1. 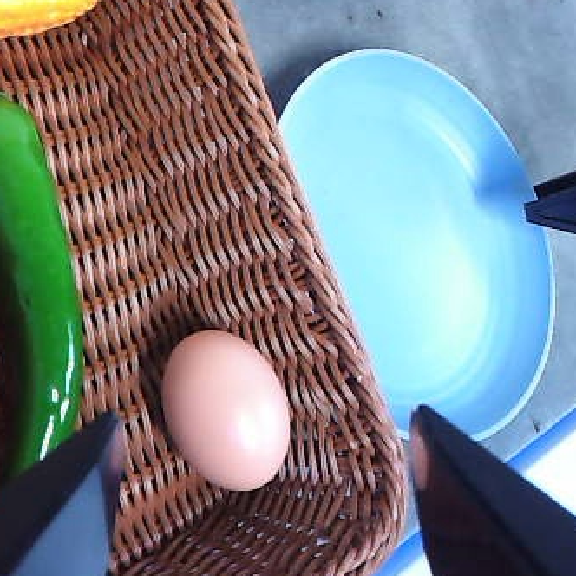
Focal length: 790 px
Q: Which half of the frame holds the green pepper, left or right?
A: Left
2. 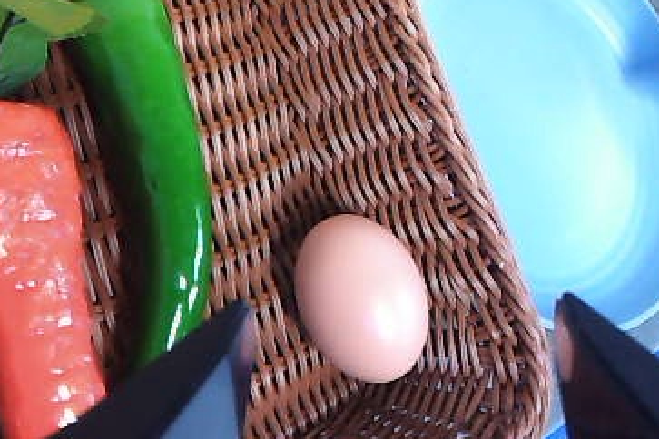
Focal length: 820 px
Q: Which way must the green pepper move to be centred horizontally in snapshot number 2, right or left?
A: Right
